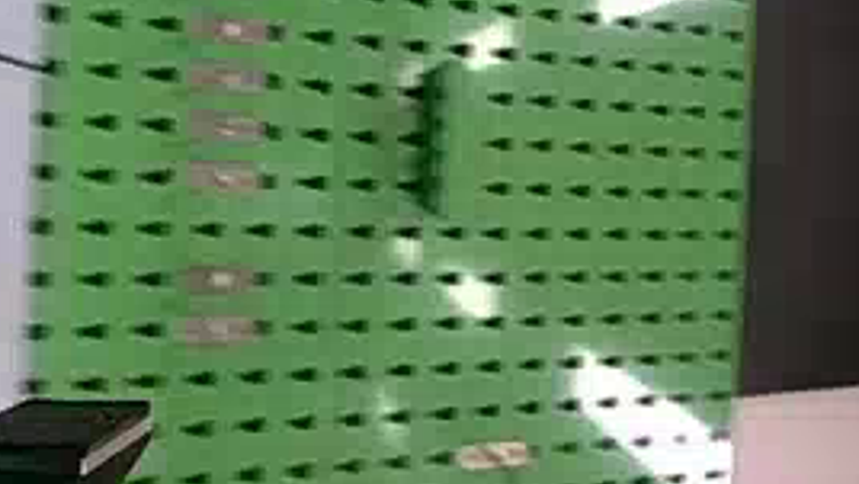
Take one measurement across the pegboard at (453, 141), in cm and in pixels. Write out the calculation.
Physical size ≈ 76.0 cm
Endpoints: (43, 141), (742, 141)
Size in the image = 742 − 43 = 699 px
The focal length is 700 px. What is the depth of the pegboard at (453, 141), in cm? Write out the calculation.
Depth = focal length × physical size / size in the image = 700 × 76.0 / 699 = 76.1 cm
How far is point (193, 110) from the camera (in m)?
0.679
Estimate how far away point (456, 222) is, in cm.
68.5
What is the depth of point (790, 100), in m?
0.962
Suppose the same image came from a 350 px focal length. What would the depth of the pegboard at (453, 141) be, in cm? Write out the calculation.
Depth = focal length × physical size / size in the image = 350 × 76.0 / 699 = 38.1 cm
